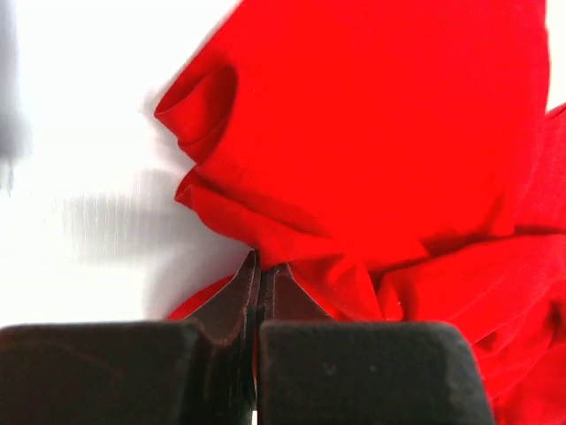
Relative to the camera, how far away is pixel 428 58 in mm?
161

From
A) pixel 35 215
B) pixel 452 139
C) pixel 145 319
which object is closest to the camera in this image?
pixel 35 215

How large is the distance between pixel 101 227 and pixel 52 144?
3.6 cm

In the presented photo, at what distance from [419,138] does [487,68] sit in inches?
2.05

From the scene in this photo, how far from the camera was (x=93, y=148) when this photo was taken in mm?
127

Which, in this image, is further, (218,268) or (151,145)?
(218,268)

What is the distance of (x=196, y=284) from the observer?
0.543 ft

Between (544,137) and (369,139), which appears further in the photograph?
(544,137)

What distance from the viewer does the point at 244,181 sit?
0.14 m

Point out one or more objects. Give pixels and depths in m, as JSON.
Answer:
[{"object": "desk", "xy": [88, 115], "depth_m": 0.122}, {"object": "red t-shirt", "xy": [370, 132], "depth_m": 0.162}]

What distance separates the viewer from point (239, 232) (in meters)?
0.14

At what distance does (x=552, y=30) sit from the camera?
19.4 cm

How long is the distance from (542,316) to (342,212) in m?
0.23

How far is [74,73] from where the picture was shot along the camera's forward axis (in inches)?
4.58

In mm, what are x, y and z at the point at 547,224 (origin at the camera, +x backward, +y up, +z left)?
(-242, -5, -186)

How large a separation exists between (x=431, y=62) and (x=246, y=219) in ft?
0.37

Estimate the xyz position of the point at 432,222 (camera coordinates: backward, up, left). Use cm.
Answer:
(-19.5, -0.3, -8.3)

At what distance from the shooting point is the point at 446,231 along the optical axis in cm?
20.0
